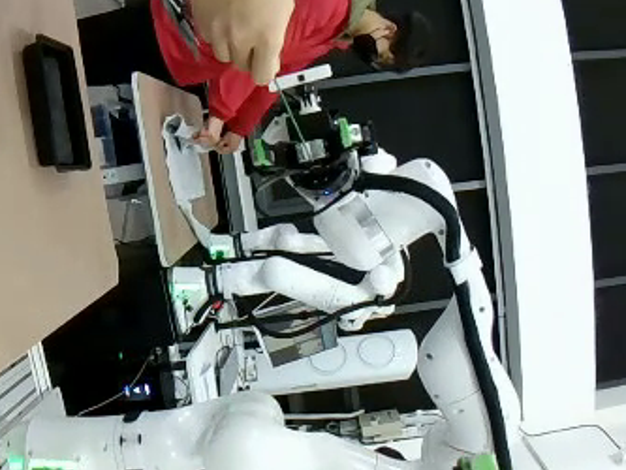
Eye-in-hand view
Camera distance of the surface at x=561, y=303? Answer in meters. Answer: About 4.66 m.
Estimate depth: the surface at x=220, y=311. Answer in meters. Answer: About 2.45 m.
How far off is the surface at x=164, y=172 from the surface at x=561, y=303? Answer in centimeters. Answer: About 346 cm.
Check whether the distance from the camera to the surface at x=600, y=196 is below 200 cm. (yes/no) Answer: No.
